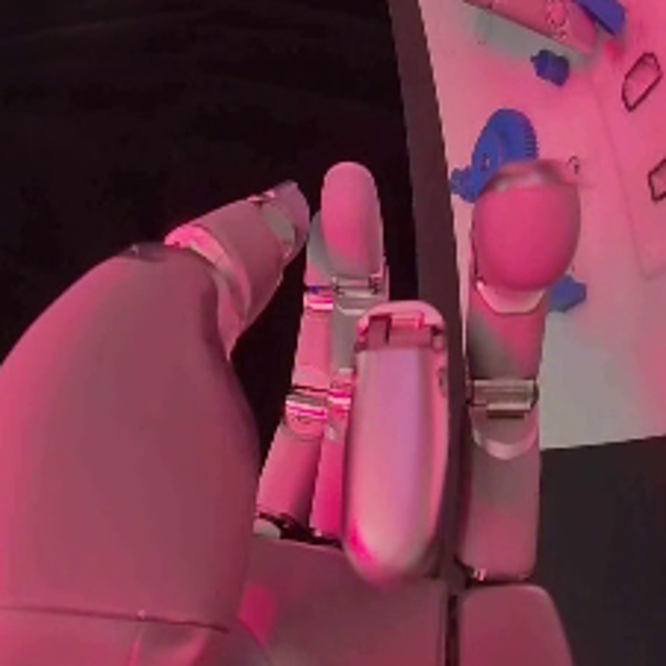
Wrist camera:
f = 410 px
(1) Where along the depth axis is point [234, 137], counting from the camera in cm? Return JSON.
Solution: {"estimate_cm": 70.6}
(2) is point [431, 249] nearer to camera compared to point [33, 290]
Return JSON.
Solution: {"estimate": true}
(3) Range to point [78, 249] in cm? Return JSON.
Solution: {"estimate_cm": 61.4}
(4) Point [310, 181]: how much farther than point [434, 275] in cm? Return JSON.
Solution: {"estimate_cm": 33.8}
